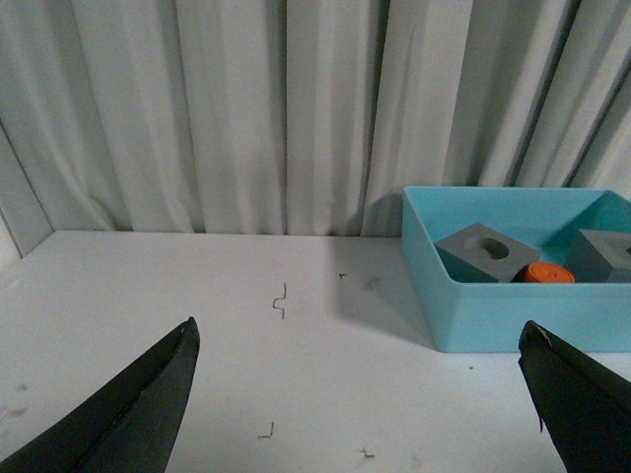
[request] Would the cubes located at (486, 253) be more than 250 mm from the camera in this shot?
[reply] yep
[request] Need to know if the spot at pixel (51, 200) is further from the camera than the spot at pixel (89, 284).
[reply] yep
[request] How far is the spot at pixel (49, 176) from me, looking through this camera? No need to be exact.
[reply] approx. 589 mm
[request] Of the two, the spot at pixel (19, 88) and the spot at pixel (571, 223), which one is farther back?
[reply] the spot at pixel (571, 223)
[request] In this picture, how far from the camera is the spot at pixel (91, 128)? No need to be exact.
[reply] approx. 559 mm
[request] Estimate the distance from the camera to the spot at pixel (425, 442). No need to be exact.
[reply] approx. 349 mm
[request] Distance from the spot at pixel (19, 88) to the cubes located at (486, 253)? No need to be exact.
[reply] approx. 632 mm
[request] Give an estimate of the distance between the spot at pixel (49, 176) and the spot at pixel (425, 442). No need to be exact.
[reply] approx. 620 mm
